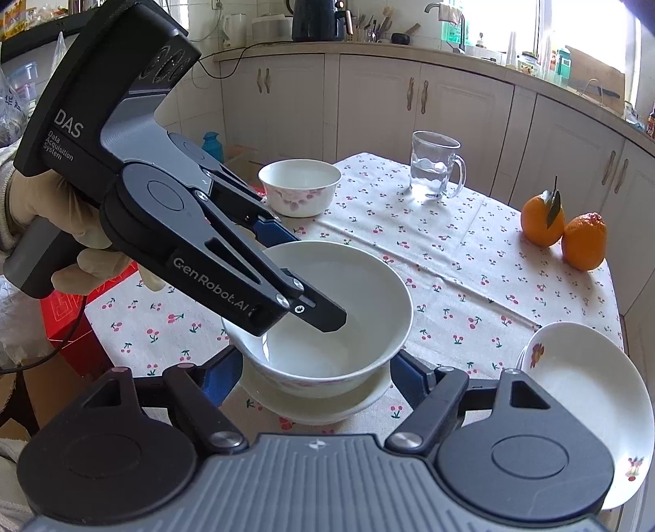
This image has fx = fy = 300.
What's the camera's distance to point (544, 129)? Around 0.756 metres.
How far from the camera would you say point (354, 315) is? Around 0.180 metres.
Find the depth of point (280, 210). Around 0.386 metres.
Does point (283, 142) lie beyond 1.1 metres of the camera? Yep.
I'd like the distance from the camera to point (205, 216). Around 0.125 metres.
